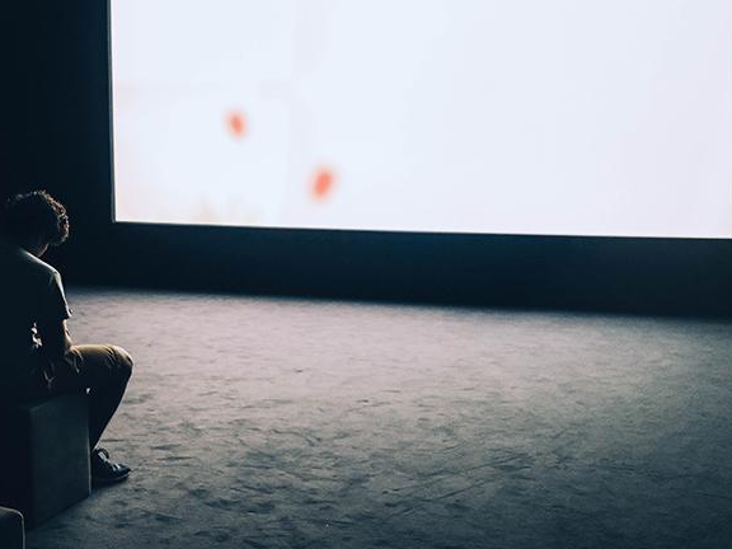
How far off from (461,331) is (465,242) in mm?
992

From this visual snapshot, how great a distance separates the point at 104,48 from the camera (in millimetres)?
7064

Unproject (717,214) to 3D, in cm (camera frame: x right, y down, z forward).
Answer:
(194, -33, 594)

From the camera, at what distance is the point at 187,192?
6.97 m

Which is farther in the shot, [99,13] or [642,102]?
[99,13]

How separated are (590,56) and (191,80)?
8.35 feet

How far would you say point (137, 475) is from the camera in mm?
3193

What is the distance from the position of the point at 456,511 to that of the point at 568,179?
356 cm

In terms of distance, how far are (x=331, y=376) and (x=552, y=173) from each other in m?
2.30

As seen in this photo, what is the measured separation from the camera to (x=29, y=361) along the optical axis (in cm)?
271

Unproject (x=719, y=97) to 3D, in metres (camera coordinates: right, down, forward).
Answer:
(1.93, -0.97, 5.86)

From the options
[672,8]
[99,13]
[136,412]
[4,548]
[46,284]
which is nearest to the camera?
[4,548]

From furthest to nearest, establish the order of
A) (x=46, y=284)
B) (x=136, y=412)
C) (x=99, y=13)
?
(x=99, y=13) > (x=136, y=412) > (x=46, y=284)

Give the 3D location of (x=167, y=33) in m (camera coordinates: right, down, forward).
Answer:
(-1.31, -1.59, 6.87)

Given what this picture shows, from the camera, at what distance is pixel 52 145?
731cm

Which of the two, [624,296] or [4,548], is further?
[624,296]

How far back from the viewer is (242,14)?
6.69 meters

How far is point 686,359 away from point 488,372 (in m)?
0.98

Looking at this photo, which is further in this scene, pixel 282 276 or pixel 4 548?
pixel 282 276

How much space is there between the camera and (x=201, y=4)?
6796mm

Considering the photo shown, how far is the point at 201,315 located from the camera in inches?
237

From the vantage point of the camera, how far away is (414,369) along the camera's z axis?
467 cm

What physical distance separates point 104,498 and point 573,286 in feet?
12.7
